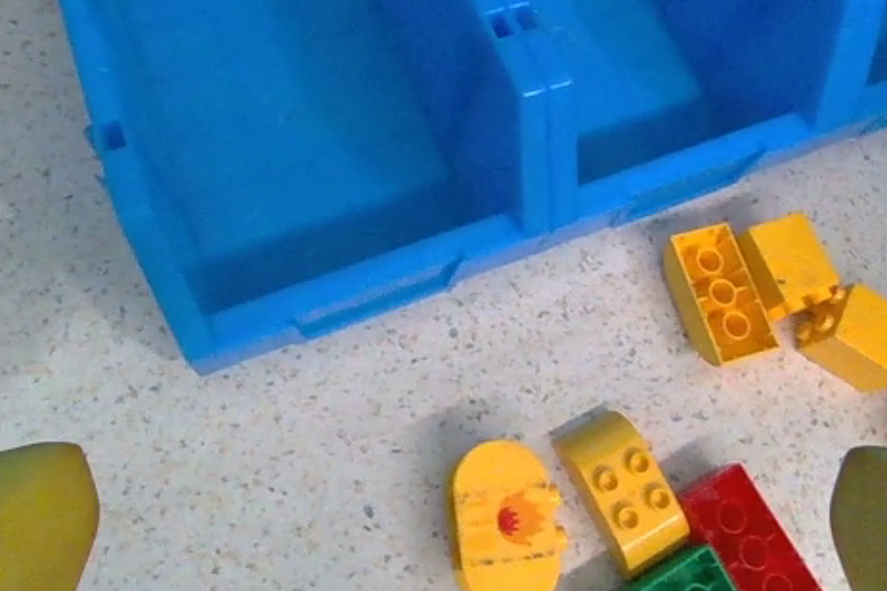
Q1. If a laser dot intended for the red lego at <727, 511> fell on the rounded yellow lego at <511, 544>, would the dot be off to the right or left of where it should be?
A1. left

Q2. Could the gripper sweep through the whole right half of the photo and hit the yellow brick at <637, 515>?
A2. yes

Q3. Is a leftward move in the image the correct choice for getting from the red lego at <727, 511> to the rounded yellow lego at <511, 544>?
A3. yes

